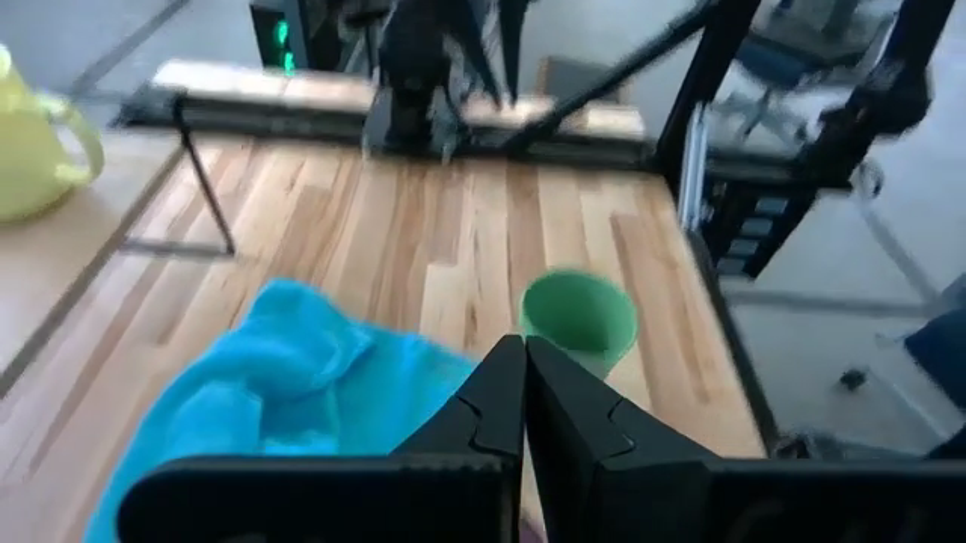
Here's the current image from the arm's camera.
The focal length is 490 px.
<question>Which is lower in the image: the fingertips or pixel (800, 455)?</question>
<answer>In the image, pixel (800, 455) appears lower than the fingertips.</answer>
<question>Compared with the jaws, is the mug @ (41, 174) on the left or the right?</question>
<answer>Hmm, left.</answer>
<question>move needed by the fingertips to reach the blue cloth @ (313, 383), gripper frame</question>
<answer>0.153 metres to the left, 0.165 metres down and 0.248 metres forward to get there.</answer>
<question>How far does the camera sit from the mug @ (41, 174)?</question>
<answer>0.318 metres from the camera.</answer>
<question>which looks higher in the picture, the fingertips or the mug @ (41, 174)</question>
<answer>The mug @ (41, 174) is higher in the picture.</answer>
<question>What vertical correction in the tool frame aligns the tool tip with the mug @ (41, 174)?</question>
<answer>Move 0.010 metres up.</answer>
